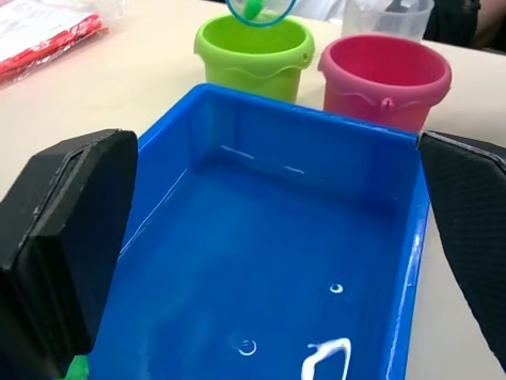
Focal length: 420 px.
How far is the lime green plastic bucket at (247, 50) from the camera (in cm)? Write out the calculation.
Actual size ≈ 10.4 cm
Endpoints: (195, 38), (307, 65)
Apparent size = √((307 - 195)² + (65 - 38)²) = 115 px
Depth = focal length × actual size / apparent size = 420 × 10.4 / 115 = 38.0 cm
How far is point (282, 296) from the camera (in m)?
0.271
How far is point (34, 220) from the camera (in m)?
0.060
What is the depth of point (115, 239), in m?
0.081
